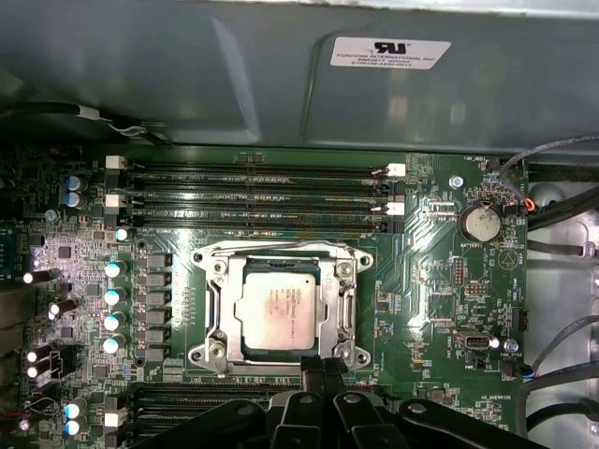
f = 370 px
Operator: Say the depth of the cpu cover located at (343,300). [cm] Format: JSON
Robot: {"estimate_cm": 20.5}
Operator: Not the pixel distance, the real one: how far is the green motherboard located at (441,280) from the round coin battery located at (480,222) in cm? Format: JSON
Robot: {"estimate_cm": 4.0}
Operator: Please tell me the depth of the spot at (131,398) as seen from the camera. [cm] Format: JSON
Robot: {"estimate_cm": 19.4}
Operator: Distance of the green motherboard located at (441,280) from the lens in cm? Format: JSON
Robot: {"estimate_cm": 21.4}
Operator: Tell me the distance between the spot at (363,338) and the spot at (416,340). [cm] Format: JSON
Robot: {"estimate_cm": 3.1}
Operator: Check whether the distance from the camera to the round coin battery located at (480,222) exceeds 10 cm. Format: JSON
Robot: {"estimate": true}
Operator: Estimate the camera's range to the spot at (367,361). [cm] Format: JSON
Robot: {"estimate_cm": 21.0}
Operator: What's the distance to the spot at (501,121) from the camera position in cm? Format: JSON
Robot: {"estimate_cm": 15.8}
